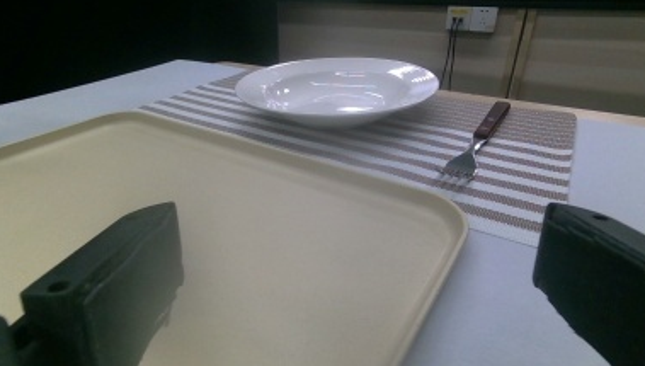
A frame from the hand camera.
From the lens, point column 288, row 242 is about two hundred sixteen millimetres away.
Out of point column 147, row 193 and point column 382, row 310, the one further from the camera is point column 147, row 193.
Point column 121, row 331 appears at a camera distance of sixty-four millimetres.
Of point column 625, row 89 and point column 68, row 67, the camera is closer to point column 68, row 67.
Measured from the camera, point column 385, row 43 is one thousand five hundred nine millimetres away.
